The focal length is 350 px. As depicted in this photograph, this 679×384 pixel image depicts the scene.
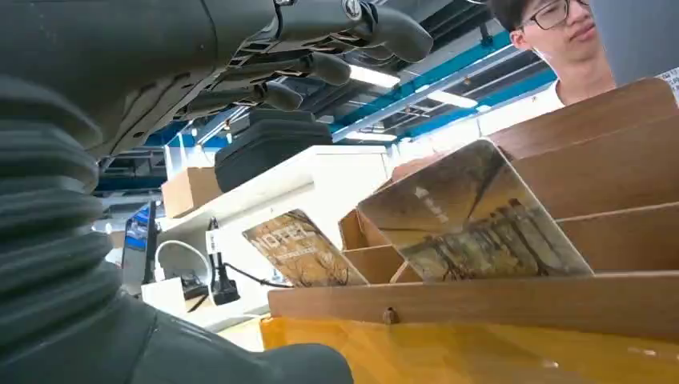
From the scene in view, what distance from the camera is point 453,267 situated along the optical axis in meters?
0.12

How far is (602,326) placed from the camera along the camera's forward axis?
9.0cm

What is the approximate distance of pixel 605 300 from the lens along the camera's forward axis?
89 mm

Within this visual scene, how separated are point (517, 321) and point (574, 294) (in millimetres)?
19

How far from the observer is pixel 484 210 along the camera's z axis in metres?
0.10

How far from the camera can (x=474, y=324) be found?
11.5 centimetres

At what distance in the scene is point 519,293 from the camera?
10.4 cm

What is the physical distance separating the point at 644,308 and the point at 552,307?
0.80 inches

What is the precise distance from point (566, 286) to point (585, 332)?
1.3cm

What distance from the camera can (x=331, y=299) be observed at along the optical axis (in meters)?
0.16

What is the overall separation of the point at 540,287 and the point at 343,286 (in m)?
0.09

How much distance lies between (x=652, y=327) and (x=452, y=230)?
52mm

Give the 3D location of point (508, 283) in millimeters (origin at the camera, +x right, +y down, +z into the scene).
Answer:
(49, 26, 105)

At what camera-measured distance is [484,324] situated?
11.3cm

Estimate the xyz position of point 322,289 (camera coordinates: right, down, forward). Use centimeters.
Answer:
(-1.2, 4.4, 16.5)

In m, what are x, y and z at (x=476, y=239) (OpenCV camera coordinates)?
(0.039, 0.013, 0.105)

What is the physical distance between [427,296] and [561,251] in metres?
0.05

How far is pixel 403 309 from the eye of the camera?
0.13 metres
